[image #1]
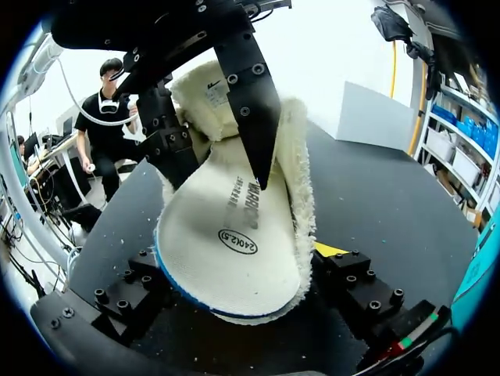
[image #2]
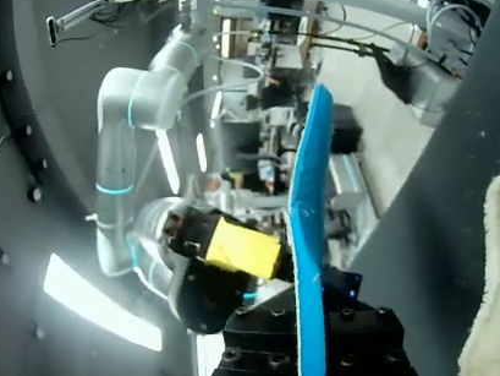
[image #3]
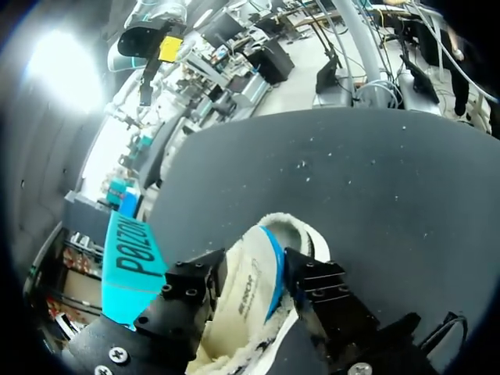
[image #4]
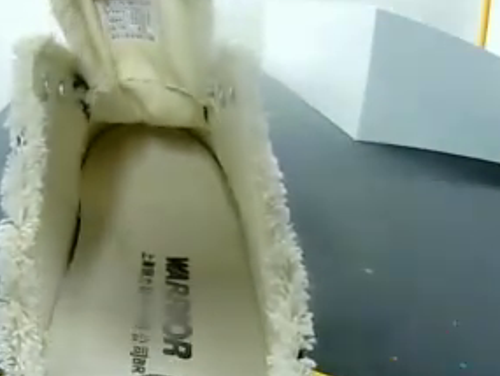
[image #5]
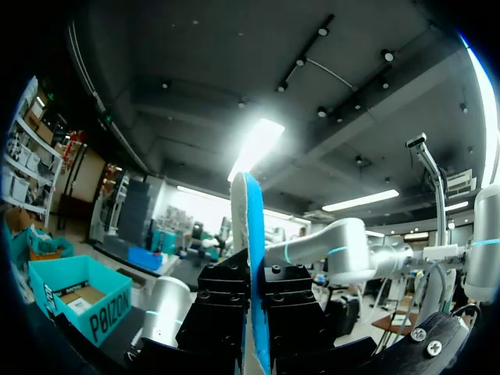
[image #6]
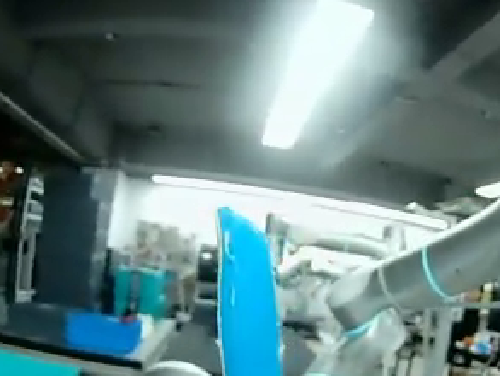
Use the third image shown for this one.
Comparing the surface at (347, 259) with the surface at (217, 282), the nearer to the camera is the surface at (217, 282).
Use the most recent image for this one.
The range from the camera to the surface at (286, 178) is 253 inches.
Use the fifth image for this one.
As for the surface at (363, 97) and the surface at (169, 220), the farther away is the surface at (169, 220).
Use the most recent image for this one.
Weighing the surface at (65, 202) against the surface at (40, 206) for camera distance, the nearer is the surface at (65, 202).
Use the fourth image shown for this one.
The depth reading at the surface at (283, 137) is 14 inches.
